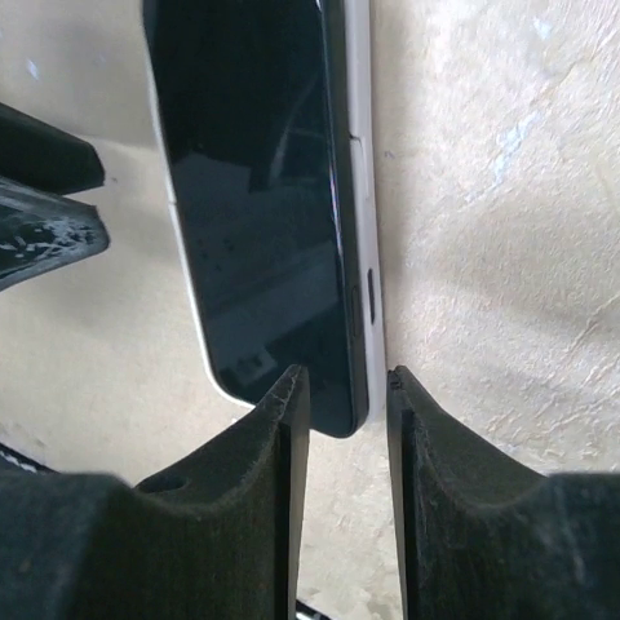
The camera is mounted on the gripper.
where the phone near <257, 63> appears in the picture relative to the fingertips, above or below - Above.
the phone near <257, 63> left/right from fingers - 26 mm left.
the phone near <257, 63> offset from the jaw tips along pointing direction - 74 mm.
